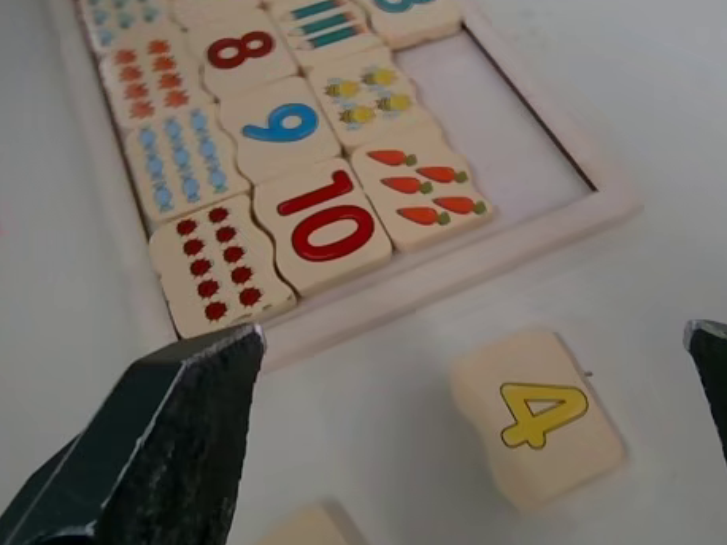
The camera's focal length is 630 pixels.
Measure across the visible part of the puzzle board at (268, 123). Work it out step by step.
Physical span ≈ 12.7 cm
Edge pixels: (95, 176), (507, 52)
Span in the image = √((507 - 95)² + (176 - 52)²) = 430 px
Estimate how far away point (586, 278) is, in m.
0.154
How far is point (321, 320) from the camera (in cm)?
14.9
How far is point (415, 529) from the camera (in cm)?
12.6
